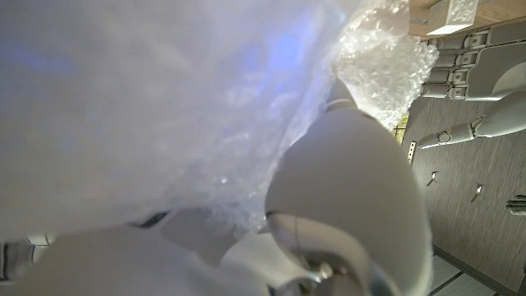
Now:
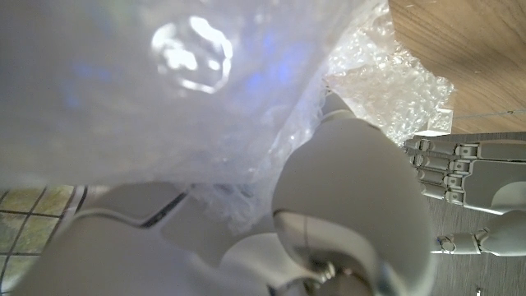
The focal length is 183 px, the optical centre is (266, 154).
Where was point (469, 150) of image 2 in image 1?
[479, 38]
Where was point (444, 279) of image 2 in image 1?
[446, 183]
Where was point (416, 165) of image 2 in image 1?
hidden
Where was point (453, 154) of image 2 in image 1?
[461, 48]
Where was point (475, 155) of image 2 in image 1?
[484, 43]
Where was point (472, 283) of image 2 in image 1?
[474, 181]
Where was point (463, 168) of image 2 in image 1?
[469, 60]
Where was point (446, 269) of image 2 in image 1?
[449, 174]
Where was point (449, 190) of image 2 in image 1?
[453, 87]
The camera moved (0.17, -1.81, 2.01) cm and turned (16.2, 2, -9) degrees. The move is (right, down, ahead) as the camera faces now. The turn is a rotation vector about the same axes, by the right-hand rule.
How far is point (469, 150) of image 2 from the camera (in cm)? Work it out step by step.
In image 1: (479, 38)
Lens distortion: small, but non-square pixels can throw off triangulation
Estimated depth ≈ 26.2 cm
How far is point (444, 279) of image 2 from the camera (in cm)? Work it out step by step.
In image 1: (446, 183)
Lens distortion: small, but non-square pixels can throw off triangulation
Estimated depth ≈ 152.0 cm
